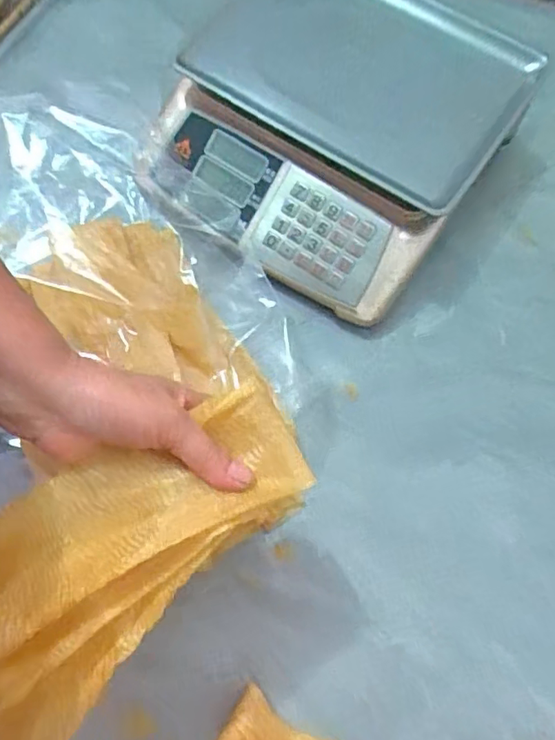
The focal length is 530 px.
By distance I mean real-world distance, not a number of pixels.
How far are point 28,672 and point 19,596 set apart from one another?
0.150 ft

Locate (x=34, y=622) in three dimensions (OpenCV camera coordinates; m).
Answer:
(-0.132, 0.138, 0.270)

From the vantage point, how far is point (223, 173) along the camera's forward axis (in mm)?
605

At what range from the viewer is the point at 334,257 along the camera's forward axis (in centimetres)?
57.4

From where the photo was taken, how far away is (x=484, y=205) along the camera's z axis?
0.637m

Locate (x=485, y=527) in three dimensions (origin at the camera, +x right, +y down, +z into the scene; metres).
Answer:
(0.206, 0.158, 0.529)

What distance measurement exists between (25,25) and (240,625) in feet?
2.469

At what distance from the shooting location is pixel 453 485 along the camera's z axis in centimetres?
54.4

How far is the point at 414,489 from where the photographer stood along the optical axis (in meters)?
0.541

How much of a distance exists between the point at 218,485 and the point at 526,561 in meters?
0.364

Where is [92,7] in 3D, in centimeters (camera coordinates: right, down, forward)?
(-27.2, -52.7, 78.9)

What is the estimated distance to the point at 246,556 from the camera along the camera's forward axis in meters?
0.498

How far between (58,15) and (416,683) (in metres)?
1.014

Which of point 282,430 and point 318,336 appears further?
point 318,336

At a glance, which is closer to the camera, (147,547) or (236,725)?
(147,547)

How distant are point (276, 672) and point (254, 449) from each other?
280 millimetres

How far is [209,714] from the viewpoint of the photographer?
17.89 inches

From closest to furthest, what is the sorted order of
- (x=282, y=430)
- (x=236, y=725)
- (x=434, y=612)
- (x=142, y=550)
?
(x=142, y=550)
(x=282, y=430)
(x=236, y=725)
(x=434, y=612)

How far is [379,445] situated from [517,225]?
12.47 inches

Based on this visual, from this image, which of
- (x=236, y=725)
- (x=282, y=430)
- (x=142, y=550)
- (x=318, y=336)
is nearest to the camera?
(x=142, y=550)

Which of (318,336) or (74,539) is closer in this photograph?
(74,539)

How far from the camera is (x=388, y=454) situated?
55.0 cm

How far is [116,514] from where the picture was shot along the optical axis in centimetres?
29.3
